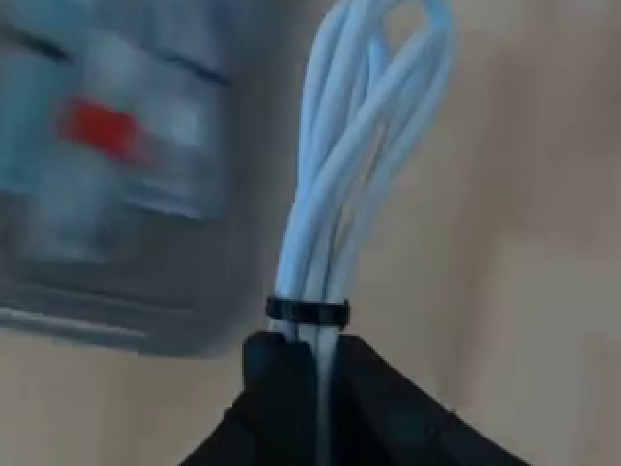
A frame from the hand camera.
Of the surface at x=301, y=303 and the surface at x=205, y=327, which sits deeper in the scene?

I'd go with the surface at x=205, y=327.

